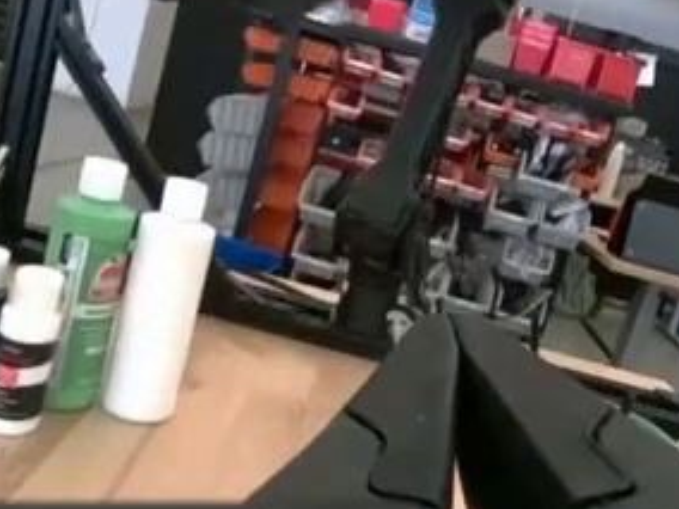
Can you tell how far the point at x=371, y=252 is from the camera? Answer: About 29.0 in.
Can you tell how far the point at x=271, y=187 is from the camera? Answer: About 106.8 in.
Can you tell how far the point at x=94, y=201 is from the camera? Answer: About 19.3 in.
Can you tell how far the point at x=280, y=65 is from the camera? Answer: About 100.3 in.
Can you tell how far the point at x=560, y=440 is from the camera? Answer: About 2.7 in.
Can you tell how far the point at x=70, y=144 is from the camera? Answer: About 142.3 in.
